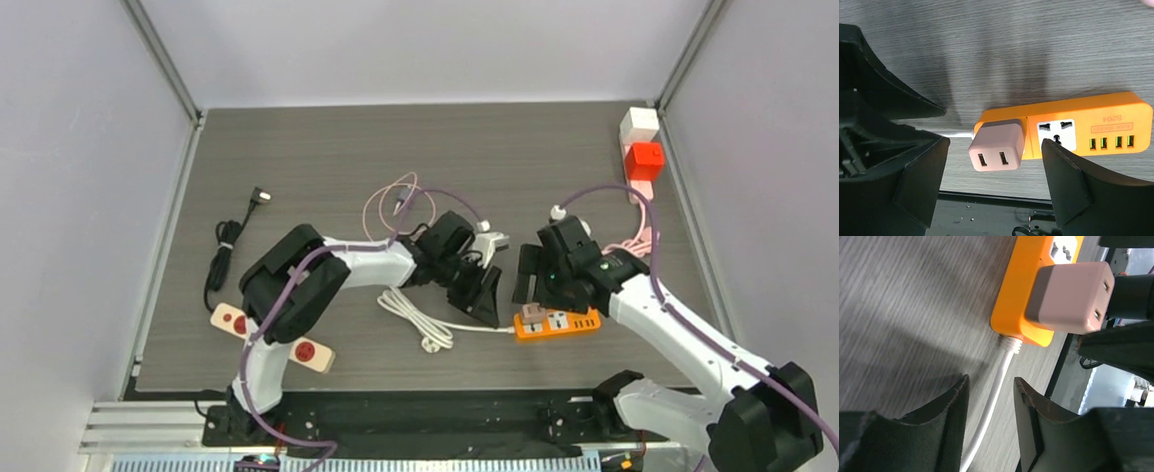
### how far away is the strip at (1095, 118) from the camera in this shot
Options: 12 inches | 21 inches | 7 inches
7 inches

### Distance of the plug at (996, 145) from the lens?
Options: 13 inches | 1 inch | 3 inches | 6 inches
6 inches

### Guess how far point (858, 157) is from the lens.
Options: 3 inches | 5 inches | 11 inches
5 inches

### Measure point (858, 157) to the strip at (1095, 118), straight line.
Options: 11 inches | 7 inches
7 inches

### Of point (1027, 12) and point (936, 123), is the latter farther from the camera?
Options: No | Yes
Yes

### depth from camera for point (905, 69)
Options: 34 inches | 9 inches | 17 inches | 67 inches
9 inches

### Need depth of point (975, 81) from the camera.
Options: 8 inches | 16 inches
8 inches

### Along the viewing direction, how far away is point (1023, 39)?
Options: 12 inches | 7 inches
7 inches

